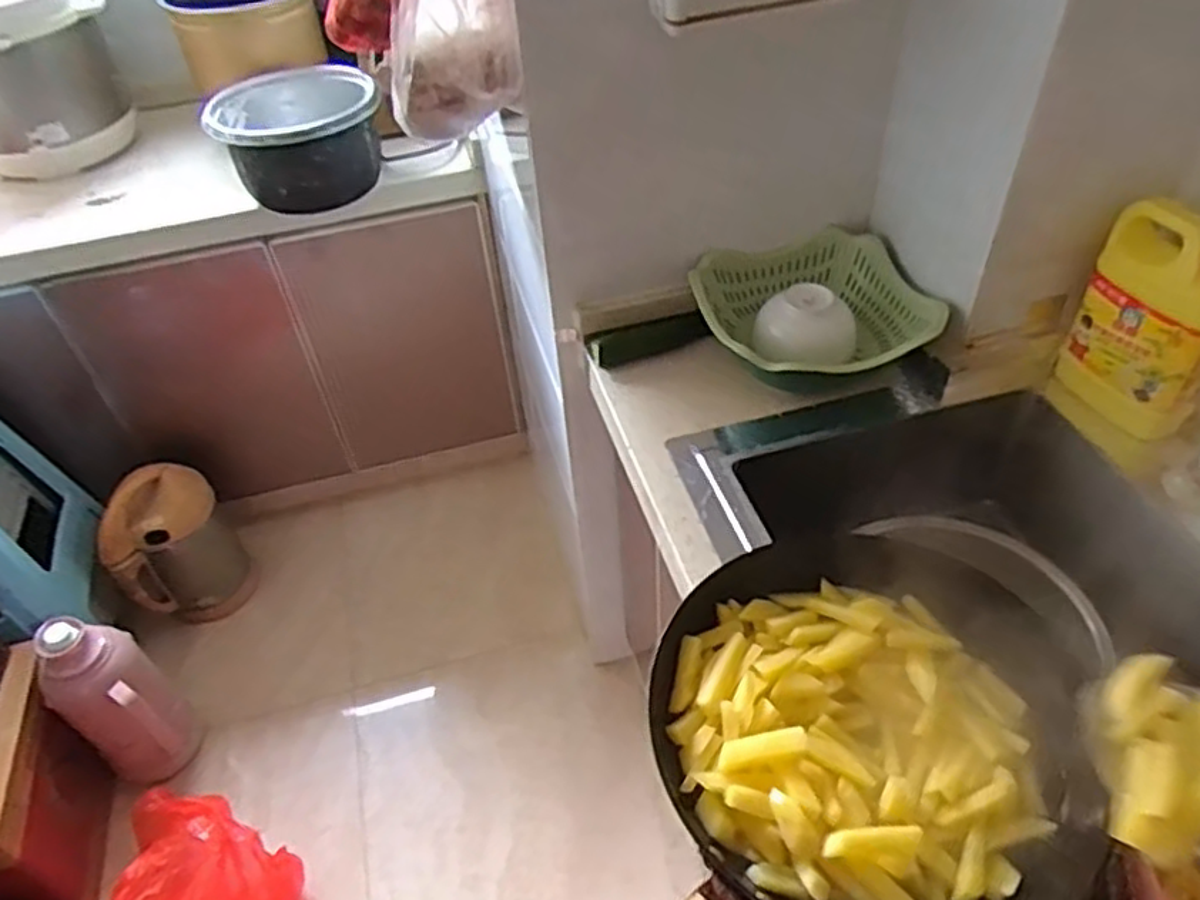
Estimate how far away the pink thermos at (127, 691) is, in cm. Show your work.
Opposite edges: (43, 623), (186, 766)
Physical size across the line of sight ≈ 34.1 cm
Size in pixels = √((186 - 43)² + (766 - 623)²) = 202 px
Focal length ≈ 840 px
Depth = focal length · physical size / size in pixels = 840 · 34.1 / 202 = 141.8 cm
